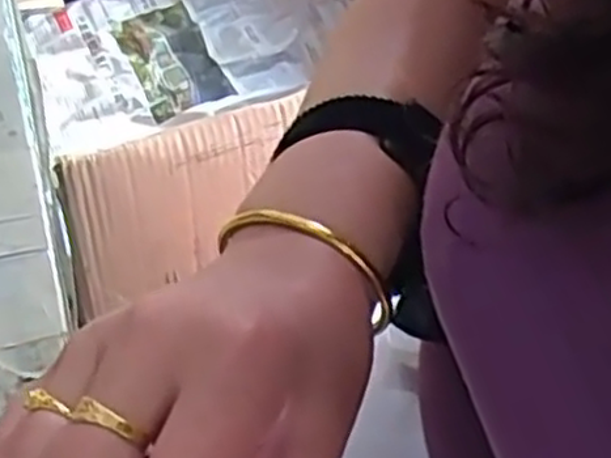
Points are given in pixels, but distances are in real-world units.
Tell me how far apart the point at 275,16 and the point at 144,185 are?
36.9 cm

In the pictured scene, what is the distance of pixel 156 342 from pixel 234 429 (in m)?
0.031

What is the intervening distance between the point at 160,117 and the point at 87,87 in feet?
0.285

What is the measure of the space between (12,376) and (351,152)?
164mm

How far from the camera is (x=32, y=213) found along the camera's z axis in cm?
38.4

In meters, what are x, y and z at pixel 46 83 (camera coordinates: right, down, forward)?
(-0.274, -0.155, 0.892)

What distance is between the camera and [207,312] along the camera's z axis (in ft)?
0.732

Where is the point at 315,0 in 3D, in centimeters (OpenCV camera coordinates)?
(1.0, -25.5, 98.2)

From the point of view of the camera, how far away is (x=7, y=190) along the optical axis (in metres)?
0.388

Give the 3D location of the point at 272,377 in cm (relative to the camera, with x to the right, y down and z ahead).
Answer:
(-0.8, 3.6, 21.5)

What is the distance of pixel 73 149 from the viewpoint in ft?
2.799

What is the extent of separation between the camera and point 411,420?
1.299 ft

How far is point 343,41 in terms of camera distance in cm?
38.2

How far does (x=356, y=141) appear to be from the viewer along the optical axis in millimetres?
322

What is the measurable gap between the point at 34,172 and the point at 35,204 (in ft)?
0.061

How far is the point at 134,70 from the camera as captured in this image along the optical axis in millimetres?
907

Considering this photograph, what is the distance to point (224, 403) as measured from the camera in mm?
205
